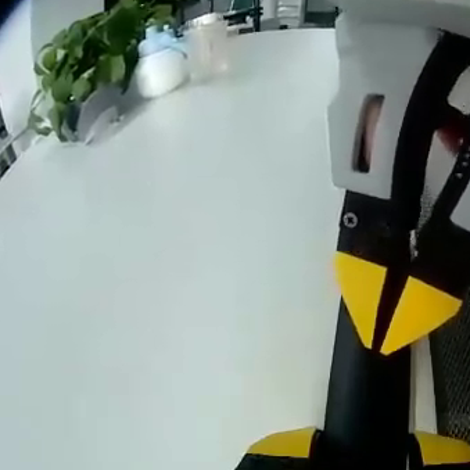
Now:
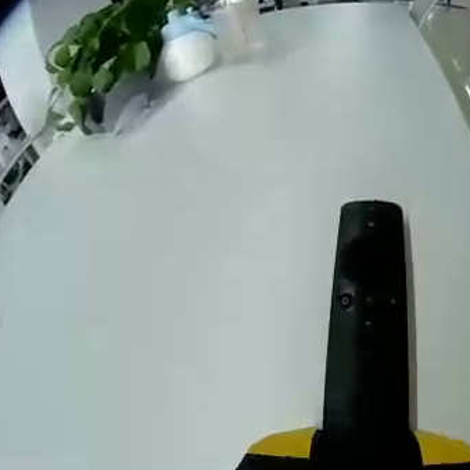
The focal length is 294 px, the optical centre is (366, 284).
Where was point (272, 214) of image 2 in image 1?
[207, 220]
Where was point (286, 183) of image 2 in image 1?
[223, 194]
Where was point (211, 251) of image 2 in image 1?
[153, 251]
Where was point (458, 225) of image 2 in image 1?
hidden
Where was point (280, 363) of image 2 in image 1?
[196, 348]
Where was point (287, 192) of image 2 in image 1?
[223, 202]
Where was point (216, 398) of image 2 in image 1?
[142, 377]
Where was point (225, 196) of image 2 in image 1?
[171, 204]
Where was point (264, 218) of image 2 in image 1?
[200, 224]
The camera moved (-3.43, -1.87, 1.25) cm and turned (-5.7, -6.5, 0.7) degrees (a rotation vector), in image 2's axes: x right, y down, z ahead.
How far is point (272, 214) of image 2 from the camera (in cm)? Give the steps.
In image 1: (207, 220)
Lens distortion: too large to triangulate
Depth by eye ~ 19.0 cm
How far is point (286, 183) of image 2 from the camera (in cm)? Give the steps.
In image 1: (223, 194)
Lens distortion: too large to triangulate
Depth by eye ~ 20.4 cm
